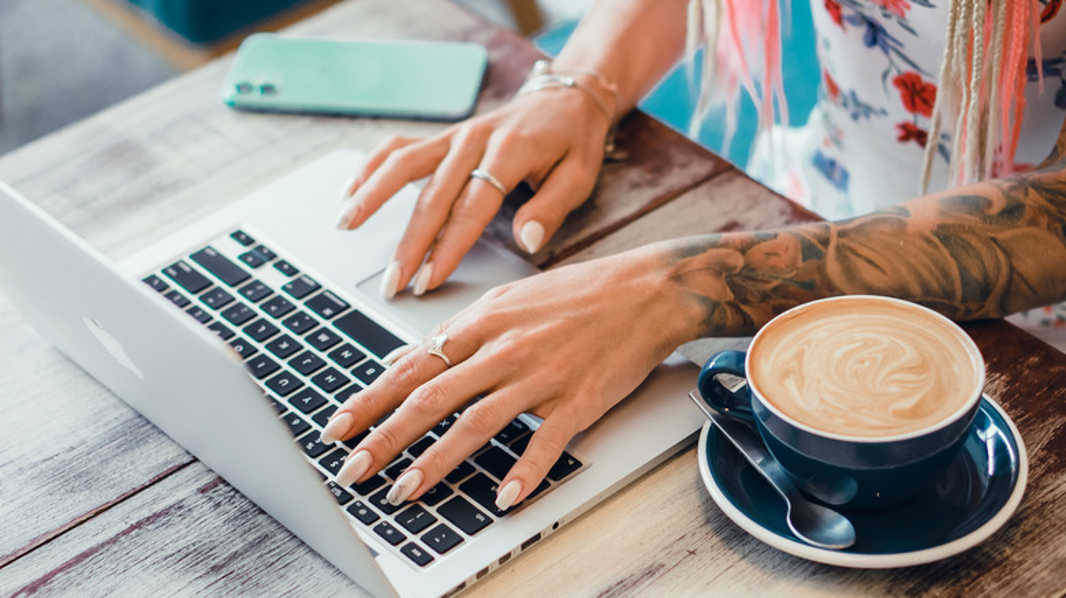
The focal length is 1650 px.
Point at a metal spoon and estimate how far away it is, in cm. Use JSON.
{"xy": [796, 503], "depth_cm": 72.3}
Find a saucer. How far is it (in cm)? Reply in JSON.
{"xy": [895, 527], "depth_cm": 71.1}
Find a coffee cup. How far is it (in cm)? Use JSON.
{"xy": [854, 396], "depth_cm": 70.1}
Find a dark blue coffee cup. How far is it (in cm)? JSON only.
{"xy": [841, 452], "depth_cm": 68.3}
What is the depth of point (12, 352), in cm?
88.9
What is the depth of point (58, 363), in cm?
87.6
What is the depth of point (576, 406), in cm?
78.3
